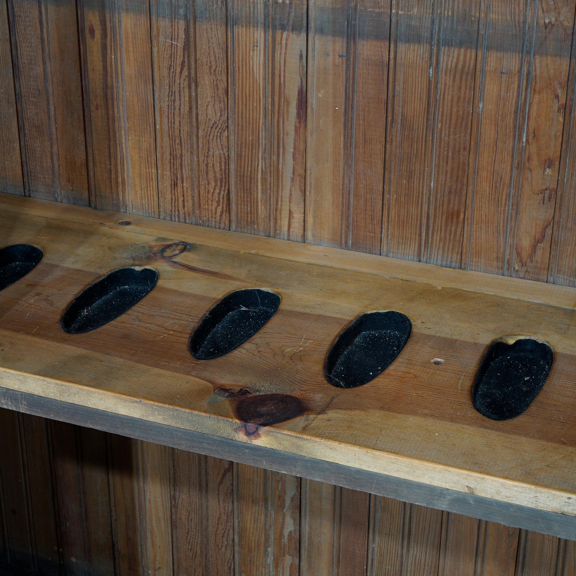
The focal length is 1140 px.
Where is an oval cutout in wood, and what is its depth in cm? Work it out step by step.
Position in the image: (108, 298)
Edges: (62, 327), (154, 269)
Apparent span = √((154 − 62)² + (327 − 269)²) = 109 px
Real span ≈ 11.5 cm
Distance = focal length × real span / apparent span = 1140 × 11.5 / 109 = 120.3 cm
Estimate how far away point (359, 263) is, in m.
1.21
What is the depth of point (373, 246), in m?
1.23
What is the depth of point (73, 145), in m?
1.32
